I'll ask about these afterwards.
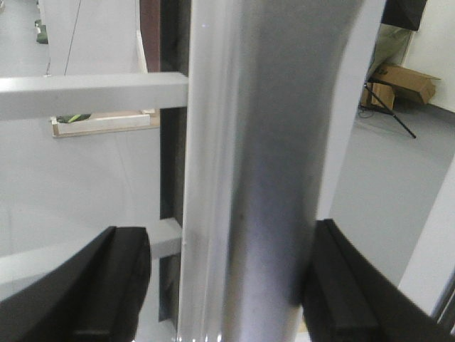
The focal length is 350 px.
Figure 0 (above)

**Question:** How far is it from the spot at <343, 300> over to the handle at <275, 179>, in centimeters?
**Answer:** about 3.3 cm

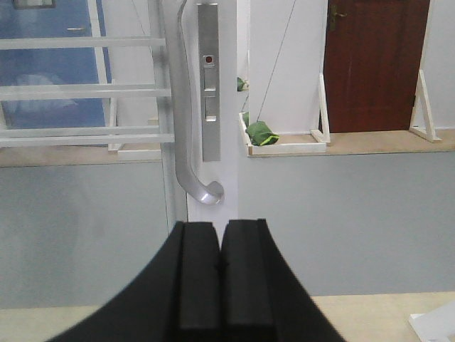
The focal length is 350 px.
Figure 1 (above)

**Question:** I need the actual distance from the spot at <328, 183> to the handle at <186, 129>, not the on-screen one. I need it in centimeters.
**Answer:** about 187.1 cm

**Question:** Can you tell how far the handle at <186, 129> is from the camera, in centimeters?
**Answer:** about 49.8 cm

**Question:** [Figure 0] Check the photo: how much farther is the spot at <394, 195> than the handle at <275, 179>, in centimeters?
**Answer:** about 165.9 cm

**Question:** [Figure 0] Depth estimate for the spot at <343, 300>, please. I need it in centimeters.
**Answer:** about 7.8 cm

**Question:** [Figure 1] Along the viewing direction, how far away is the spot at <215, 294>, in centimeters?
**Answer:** about 8.2 cm

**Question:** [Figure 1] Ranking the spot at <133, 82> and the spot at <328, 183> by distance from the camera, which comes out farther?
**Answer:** the spot at <328, 183>

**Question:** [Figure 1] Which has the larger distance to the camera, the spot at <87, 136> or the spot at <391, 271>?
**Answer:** the spot at <391, 271>

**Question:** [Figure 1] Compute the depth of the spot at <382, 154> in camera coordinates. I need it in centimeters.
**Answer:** about 264.1 cm

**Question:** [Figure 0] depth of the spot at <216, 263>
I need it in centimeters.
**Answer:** about 10.6 cm

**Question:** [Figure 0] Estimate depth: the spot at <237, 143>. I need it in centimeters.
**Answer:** about 9.3 cm

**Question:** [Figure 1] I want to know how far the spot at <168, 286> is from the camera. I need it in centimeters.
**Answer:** about 8.2 cm

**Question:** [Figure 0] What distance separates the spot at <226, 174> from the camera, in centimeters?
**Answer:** about 9.8 cm

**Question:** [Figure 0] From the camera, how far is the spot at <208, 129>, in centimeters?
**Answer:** about 10.6 cm

